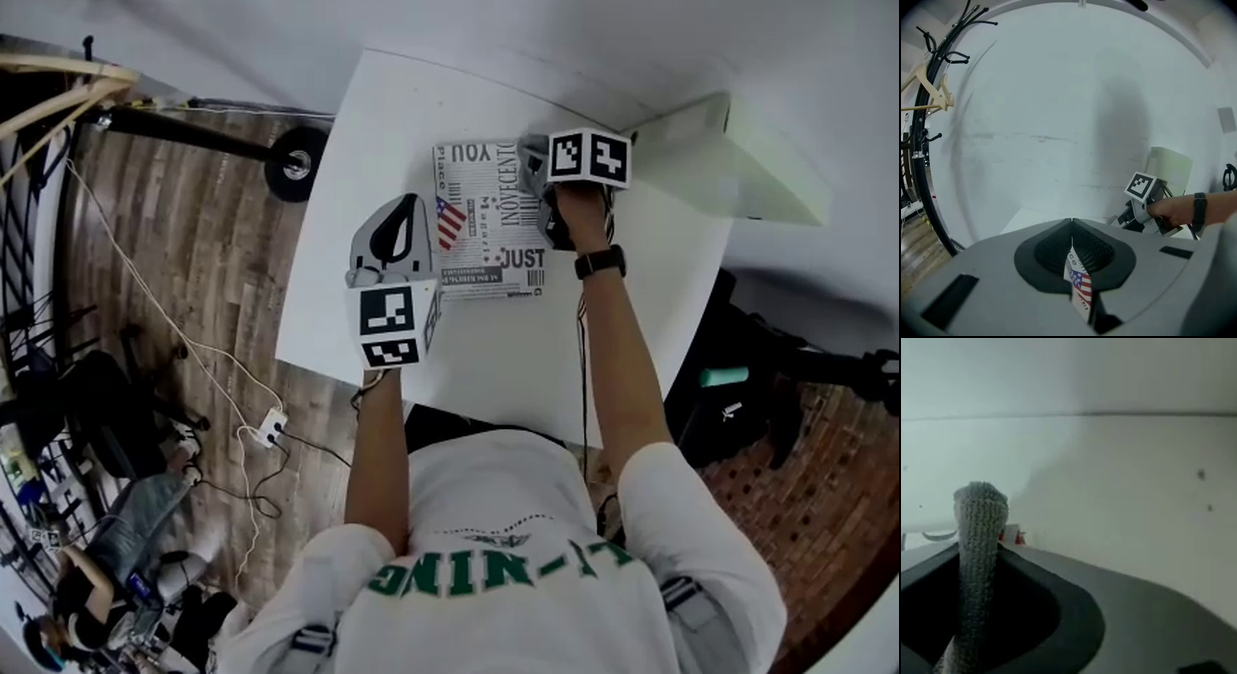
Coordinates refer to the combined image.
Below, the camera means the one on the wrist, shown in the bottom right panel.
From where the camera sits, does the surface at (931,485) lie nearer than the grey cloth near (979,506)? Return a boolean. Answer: false
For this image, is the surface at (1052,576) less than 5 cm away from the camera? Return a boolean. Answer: false
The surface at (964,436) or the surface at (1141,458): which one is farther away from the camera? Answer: The surface at (964,436).
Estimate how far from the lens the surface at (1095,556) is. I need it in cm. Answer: Close to 13.6 cm.
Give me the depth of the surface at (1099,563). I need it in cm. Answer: 13.5 cm.
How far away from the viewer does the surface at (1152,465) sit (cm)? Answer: Estimated at 14.4 cm.
